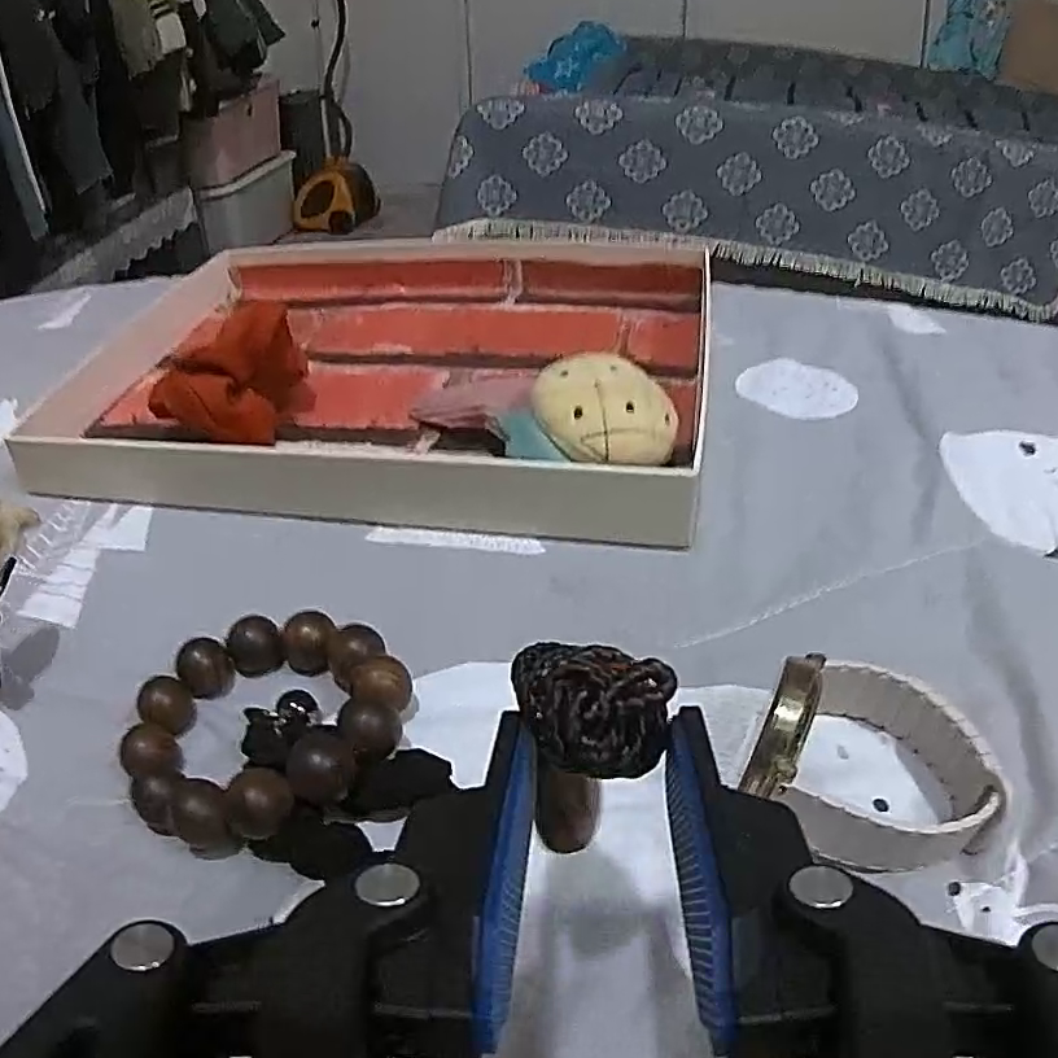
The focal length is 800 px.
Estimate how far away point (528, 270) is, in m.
0.478
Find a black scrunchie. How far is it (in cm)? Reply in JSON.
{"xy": [594, 711], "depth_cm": 11.6}
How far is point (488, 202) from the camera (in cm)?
141.7
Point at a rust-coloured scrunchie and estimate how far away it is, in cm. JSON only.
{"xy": [227, 389], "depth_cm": 32.3}
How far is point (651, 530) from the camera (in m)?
0.293
